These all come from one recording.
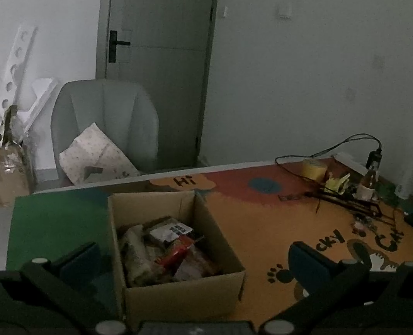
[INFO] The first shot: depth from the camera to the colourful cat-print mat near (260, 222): 608 millimetres.
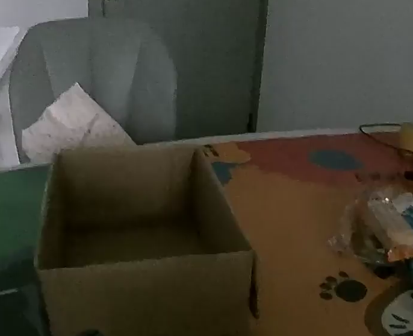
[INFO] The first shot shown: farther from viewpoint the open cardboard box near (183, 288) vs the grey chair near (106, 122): The grey chair.
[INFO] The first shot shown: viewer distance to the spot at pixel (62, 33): 1596 millimetres.
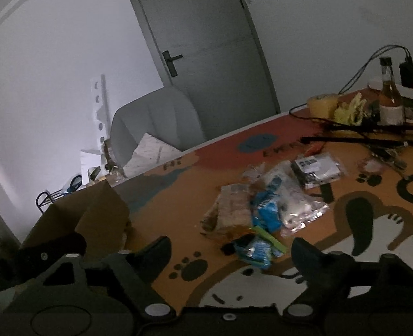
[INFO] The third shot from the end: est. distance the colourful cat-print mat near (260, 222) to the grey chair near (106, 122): 866 millimetres.
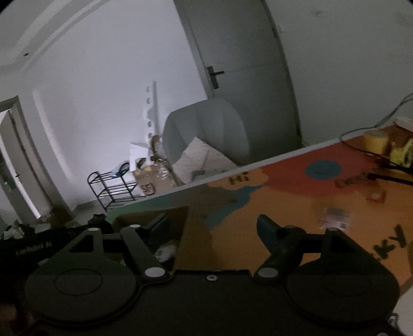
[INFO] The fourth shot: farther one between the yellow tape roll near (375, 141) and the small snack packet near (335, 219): The yellow tape roll.
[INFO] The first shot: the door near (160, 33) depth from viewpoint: 1910 millimetres.
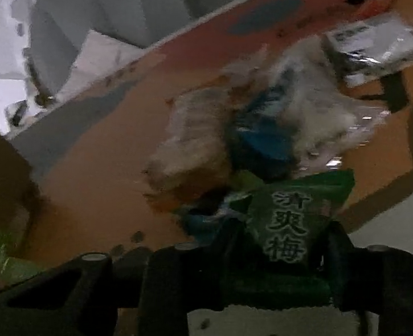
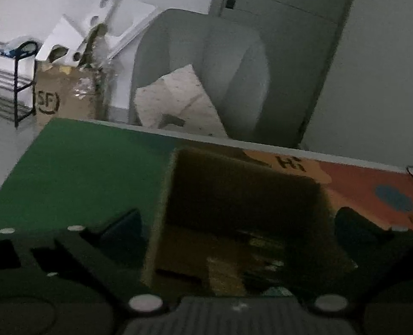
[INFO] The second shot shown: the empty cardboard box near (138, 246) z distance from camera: 467 millimetres.
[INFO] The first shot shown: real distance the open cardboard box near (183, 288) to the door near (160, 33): 1971 millimetres.
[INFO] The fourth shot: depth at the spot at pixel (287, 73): 1648 millimetres.
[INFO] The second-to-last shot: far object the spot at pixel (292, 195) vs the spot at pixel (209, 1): The spot at pixel (209, 1).
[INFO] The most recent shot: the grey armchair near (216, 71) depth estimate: 1072 millimetres.
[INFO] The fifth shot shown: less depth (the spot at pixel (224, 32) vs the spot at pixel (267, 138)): The spot at pixel (267, 138).
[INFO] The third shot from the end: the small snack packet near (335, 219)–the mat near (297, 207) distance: 99 millimetres.
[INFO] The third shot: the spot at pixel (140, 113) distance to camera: 1193 millimetres.
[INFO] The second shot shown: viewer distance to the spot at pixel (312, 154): 734 millimetres.
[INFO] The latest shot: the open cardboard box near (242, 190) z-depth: 319 millimetres.
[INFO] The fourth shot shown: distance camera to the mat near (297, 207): 341 millimetres.
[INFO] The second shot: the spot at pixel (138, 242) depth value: 473 millimetres.
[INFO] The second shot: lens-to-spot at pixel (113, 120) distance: 1244 millimetres.
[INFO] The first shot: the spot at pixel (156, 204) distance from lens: 480 millimetres.
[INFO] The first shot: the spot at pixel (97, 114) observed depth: 1167 millimetres.
